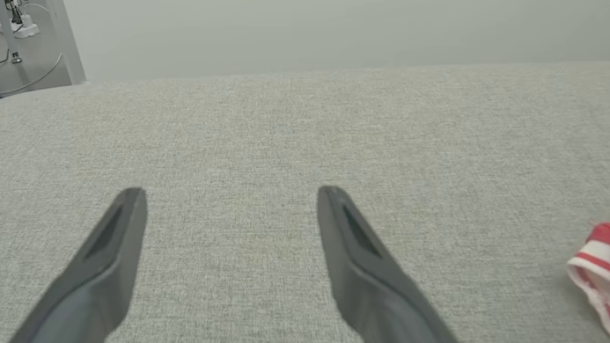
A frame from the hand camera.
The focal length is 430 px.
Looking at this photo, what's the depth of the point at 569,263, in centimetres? Maybe 21.9 cm.
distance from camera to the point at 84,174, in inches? It's about 11.3 in away.
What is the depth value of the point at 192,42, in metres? Depth: 0.660 m.
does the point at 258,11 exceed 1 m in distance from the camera No
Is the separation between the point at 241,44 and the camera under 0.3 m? No
